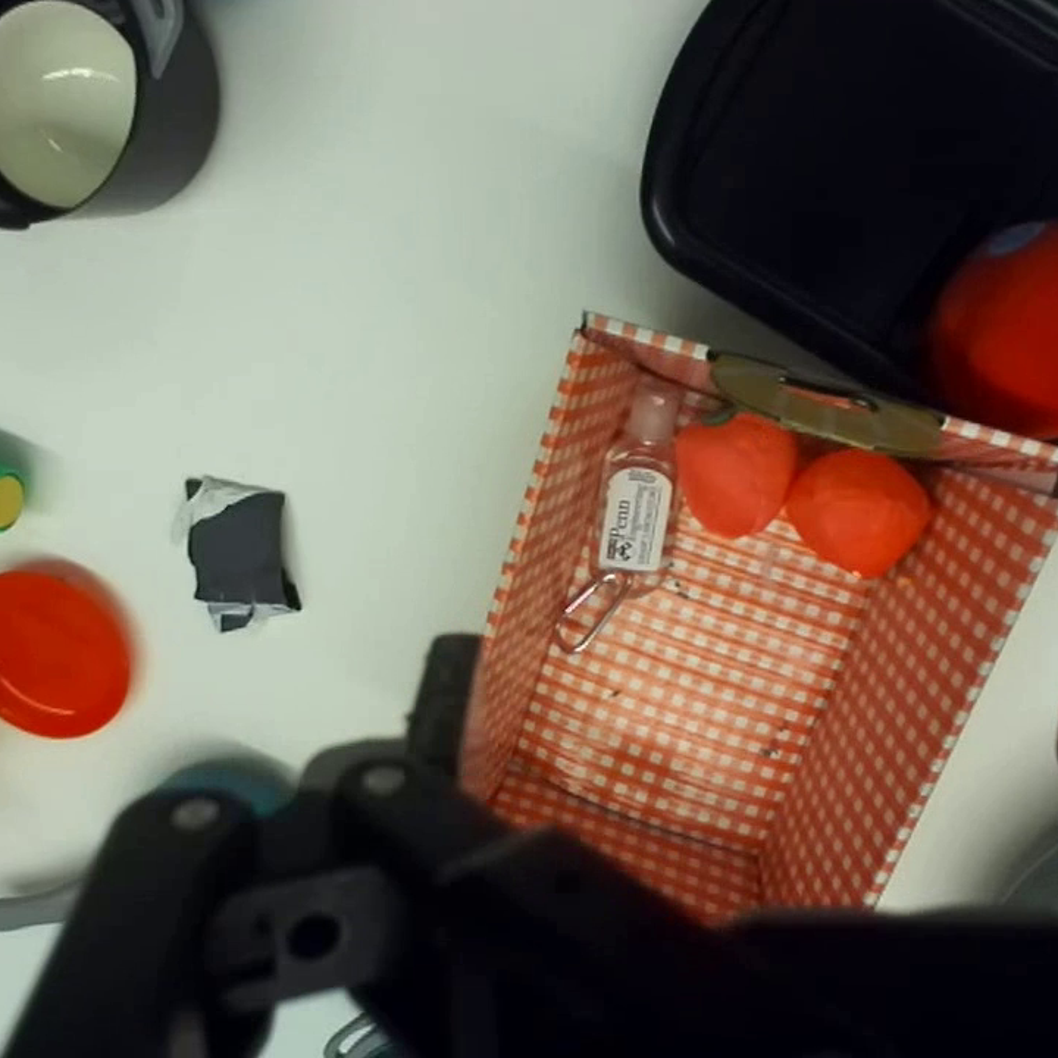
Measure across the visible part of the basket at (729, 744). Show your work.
Actual size ≈ 17.9 cm
Edges: (502, 568), (969, 710)
Apparent size = √((969 - 502)² + (710 - 568)²) = 488 px
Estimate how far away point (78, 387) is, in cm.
52.2
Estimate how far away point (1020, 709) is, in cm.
49.4
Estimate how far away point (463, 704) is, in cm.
13.4
